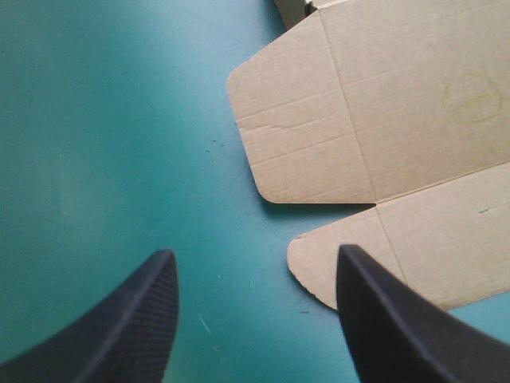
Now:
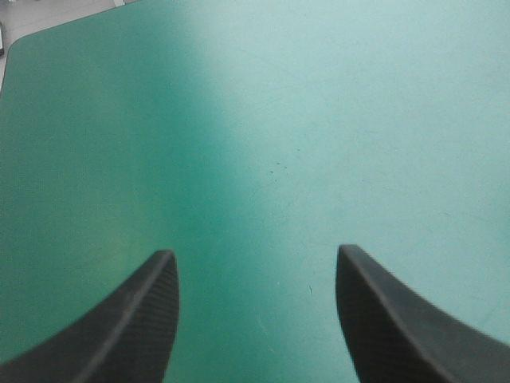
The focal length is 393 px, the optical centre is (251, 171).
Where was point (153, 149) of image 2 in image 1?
[72, 128]
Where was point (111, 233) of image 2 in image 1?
[32, 231]
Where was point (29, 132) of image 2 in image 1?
out of view
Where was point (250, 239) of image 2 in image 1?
[188, 230]
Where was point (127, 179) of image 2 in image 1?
[44, 166]
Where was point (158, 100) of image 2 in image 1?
[72, 66]
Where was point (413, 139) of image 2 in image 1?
hidden
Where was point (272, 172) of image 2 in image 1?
[208, 152]
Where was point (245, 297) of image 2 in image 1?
[185, 293]
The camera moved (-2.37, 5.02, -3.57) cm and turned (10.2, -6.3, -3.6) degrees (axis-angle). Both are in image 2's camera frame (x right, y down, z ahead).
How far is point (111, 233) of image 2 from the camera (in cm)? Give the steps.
In image 1: (32, 231)
Lens distortion: small
Corrected for the turn = (32, 231) rotated by (-10.2, 6.3, 3.6) degrees = (73, 287)
Shift in y = 287 - 233 = 54 px
Pixels from centre = 287 - 171 = 116 px
Depth = (focal length × move down - pixels from centre × move ahead) / shift = (393 × 5.02 - 116 × (-3.57)) / 54 = (1972.86 - (-414.12)) / 54 = 2386.98 / 54 = 44.2 cm
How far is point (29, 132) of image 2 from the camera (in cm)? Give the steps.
In image 1: out of view, so can't triangulate
Estimated depth ≈ 55.6 cm
